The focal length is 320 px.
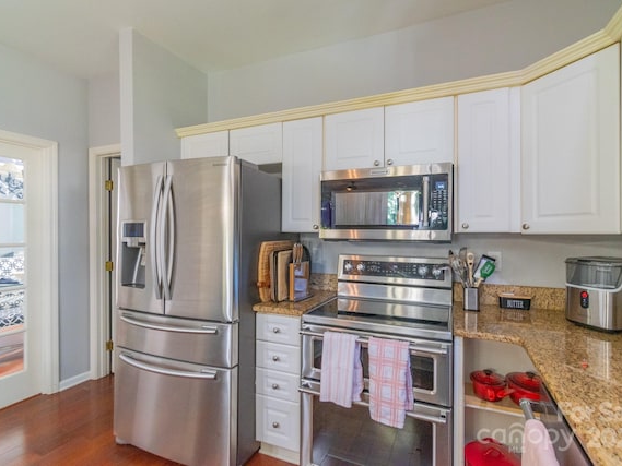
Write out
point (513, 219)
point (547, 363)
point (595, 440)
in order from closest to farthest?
1. point (595, 440)
2. point (547, 363)
3. point (513, 219)

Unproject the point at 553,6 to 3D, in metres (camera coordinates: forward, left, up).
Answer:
(1.89, -1.48, 1.38)

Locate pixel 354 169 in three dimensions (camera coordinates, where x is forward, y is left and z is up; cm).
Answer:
(199, -28, 40)

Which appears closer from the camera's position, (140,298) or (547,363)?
(547,363)

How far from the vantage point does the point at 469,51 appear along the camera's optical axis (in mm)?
2101

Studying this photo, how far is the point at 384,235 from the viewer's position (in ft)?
6.31

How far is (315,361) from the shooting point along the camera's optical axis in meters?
1.81

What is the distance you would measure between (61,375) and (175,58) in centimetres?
293

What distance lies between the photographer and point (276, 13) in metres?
2.14

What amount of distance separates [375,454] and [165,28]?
3.06 metres

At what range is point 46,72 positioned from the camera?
2788 mm

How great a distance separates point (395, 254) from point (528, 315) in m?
0.84

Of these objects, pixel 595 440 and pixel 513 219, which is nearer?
pixel 595 440

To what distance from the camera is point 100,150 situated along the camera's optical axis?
3.03 metres

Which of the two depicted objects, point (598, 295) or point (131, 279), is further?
point (131, 279)

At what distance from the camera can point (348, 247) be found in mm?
2379

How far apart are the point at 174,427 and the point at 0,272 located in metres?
1.96

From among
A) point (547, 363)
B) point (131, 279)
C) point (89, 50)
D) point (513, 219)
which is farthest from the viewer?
point (89, 50)

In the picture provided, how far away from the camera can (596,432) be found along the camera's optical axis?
699 mm

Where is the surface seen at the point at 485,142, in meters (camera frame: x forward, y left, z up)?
(1.77, -0.99, 0.51)

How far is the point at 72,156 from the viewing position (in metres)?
2.97

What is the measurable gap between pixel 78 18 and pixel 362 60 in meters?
1.99

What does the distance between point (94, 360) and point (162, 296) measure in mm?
1856
